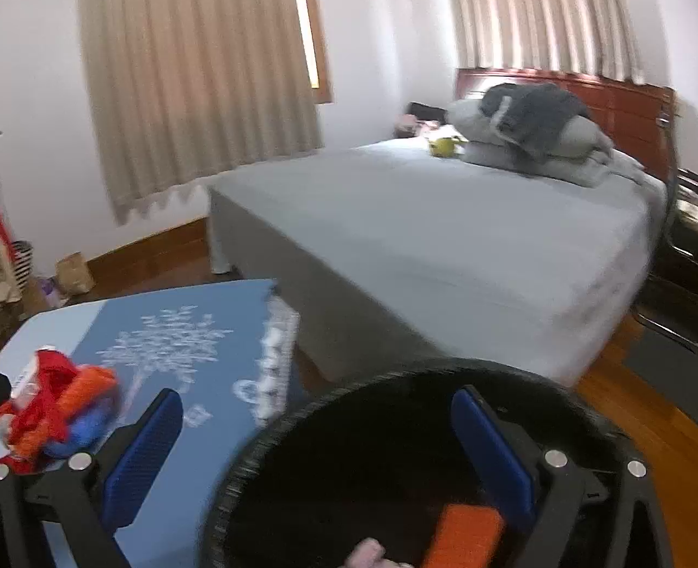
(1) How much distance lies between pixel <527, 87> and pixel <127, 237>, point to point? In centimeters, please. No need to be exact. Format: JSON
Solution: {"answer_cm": 245}
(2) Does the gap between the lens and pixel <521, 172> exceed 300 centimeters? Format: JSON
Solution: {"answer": false}
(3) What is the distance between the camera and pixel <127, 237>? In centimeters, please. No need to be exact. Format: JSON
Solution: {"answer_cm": 191}
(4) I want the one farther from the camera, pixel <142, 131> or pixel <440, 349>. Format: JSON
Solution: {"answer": "pixel <142, 131>"}
